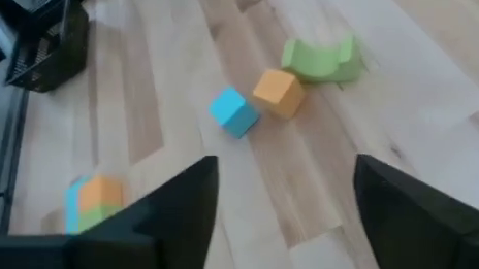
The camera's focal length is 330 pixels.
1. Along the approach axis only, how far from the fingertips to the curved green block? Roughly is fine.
8 inches
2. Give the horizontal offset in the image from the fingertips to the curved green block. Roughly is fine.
right 2 inches
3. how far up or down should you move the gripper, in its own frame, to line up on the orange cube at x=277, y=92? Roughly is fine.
down 1 inch
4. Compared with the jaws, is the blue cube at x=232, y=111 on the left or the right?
left
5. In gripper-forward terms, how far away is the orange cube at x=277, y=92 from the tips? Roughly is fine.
7 inches
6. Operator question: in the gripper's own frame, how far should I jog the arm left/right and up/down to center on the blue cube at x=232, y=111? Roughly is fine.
left 1 inch, down 2 inches
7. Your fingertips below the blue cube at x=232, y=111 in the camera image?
yes
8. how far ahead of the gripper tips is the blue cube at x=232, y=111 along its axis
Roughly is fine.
7 inches
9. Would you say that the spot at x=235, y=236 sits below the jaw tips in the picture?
yes
